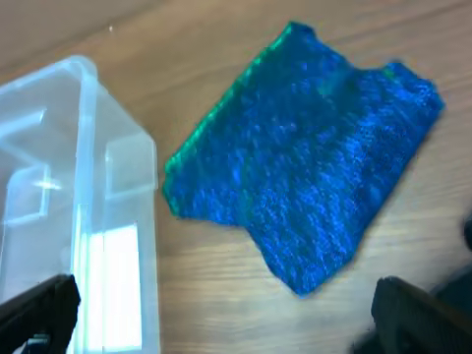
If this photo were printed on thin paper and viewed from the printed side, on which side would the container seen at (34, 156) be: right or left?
left

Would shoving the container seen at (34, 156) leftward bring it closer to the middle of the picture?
no

